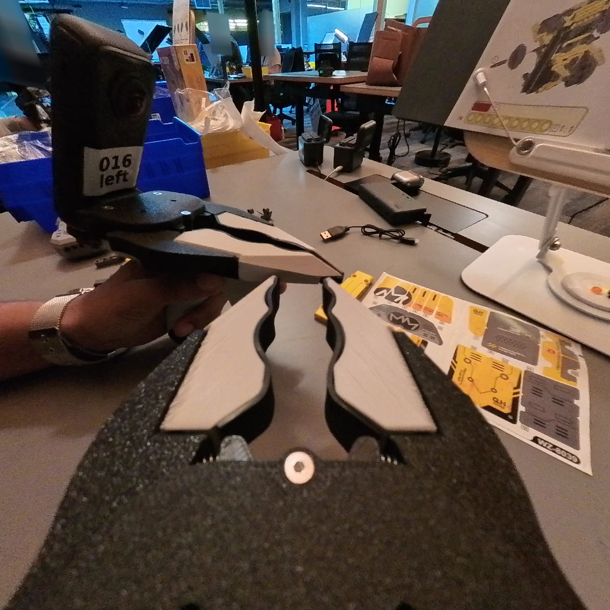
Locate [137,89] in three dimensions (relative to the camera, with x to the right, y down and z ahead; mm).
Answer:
(-92, -118, 140)

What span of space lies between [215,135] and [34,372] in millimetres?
631

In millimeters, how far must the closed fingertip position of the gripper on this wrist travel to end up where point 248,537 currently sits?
122

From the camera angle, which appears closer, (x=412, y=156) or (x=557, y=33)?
(x=557, y=33)

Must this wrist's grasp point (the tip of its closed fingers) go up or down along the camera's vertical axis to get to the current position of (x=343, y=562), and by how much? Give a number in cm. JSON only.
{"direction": "down", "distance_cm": 5.5}

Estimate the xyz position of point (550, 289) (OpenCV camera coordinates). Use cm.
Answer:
(27.2, -1.7, 28.3)

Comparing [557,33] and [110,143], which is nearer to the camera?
[110,143]

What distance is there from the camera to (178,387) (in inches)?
2.88

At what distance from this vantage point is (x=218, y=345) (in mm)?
88

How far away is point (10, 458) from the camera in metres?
0.180

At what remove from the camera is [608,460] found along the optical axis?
0.558ft

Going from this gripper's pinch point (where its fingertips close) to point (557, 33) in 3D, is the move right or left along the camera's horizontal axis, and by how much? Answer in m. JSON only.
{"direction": "right", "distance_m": 0.189}

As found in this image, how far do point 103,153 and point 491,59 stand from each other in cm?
32.0

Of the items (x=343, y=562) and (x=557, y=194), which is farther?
(x=557, y=194)

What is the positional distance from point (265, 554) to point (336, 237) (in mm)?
372

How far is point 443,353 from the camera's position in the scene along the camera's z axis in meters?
0.233

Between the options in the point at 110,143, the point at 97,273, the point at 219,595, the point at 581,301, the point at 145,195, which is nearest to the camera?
the point at 219,595

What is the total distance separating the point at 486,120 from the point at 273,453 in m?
0.333

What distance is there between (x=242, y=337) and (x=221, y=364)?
14mm

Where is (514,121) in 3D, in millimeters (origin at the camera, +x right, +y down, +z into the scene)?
(177, -154, 215)

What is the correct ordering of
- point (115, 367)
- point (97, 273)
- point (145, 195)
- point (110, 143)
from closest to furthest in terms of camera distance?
point (110, 143)
point (145, 195)
point (115, 367)
point (97, 273)

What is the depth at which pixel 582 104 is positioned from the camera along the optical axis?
0.597ft

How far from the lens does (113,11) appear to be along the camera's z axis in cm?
428.3

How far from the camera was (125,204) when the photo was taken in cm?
16.7

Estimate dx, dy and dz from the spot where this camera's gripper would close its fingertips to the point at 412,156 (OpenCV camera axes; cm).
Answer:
(131.3, -179.0, 296.4)

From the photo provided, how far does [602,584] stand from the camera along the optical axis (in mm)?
131

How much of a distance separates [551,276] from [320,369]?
0.292 metres
